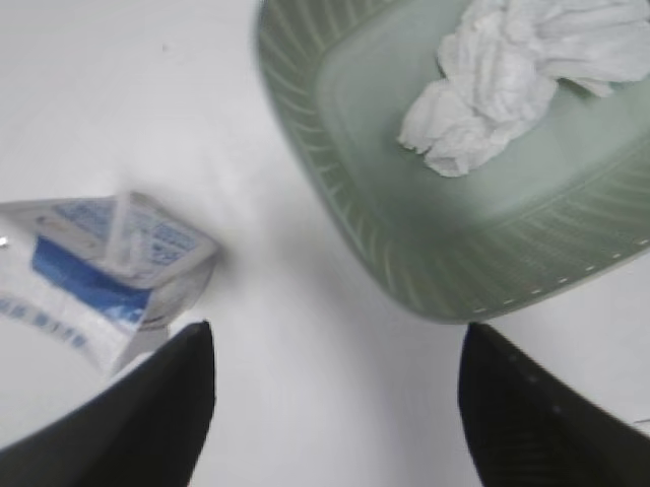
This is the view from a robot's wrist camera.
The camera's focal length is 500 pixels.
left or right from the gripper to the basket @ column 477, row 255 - right
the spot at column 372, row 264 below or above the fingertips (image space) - above
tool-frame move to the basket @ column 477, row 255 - 7.1 cm to the right, 2.7 cm down and 12.6 cm forward
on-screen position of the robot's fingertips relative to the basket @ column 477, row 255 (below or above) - below
